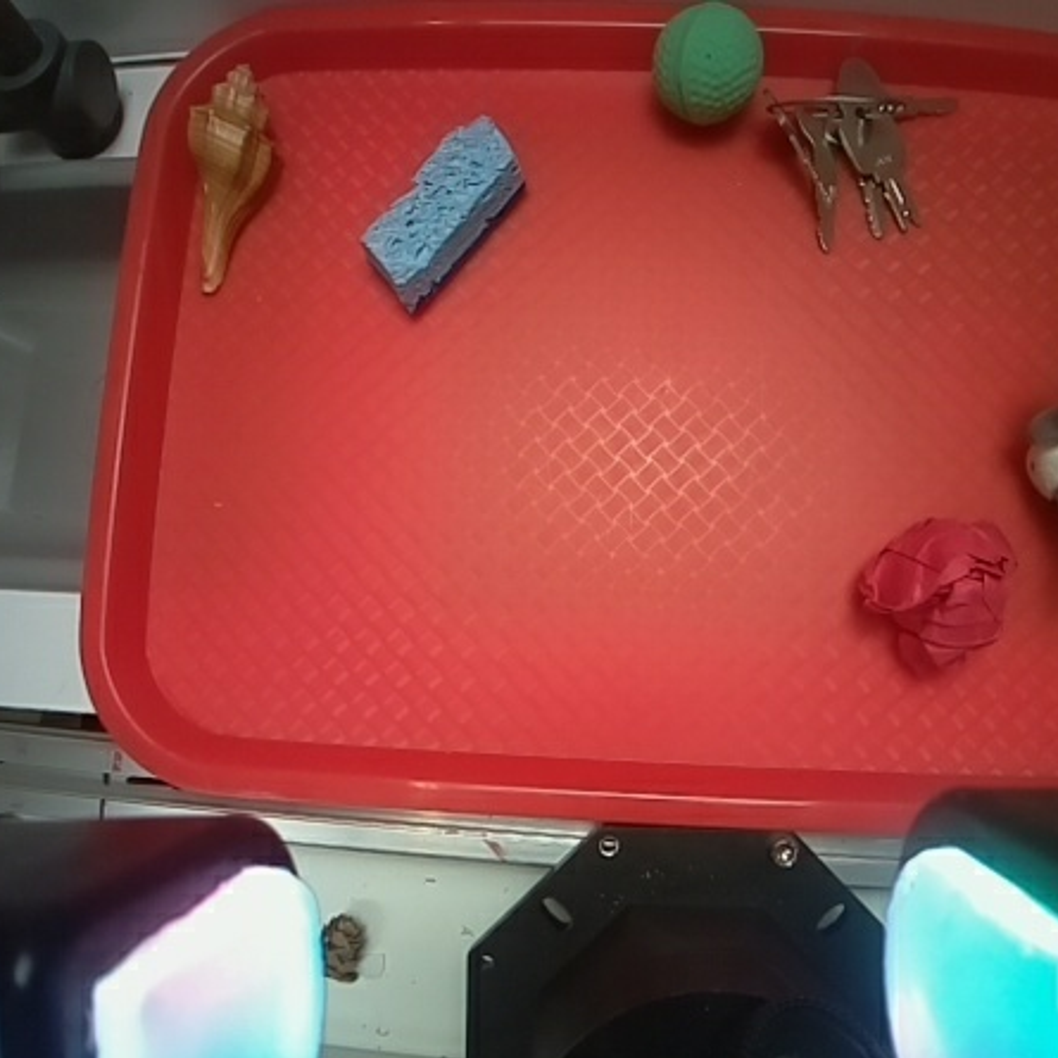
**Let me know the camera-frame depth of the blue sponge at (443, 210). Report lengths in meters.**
0.279 m.

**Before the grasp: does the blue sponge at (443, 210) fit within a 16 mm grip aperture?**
No.

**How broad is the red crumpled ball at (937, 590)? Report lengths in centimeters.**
4.8 cm.

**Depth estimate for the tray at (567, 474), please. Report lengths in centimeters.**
28.9 cm.

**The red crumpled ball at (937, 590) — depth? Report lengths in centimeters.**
25.5 cm.

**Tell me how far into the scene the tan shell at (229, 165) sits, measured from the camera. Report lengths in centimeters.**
28.8 cm.

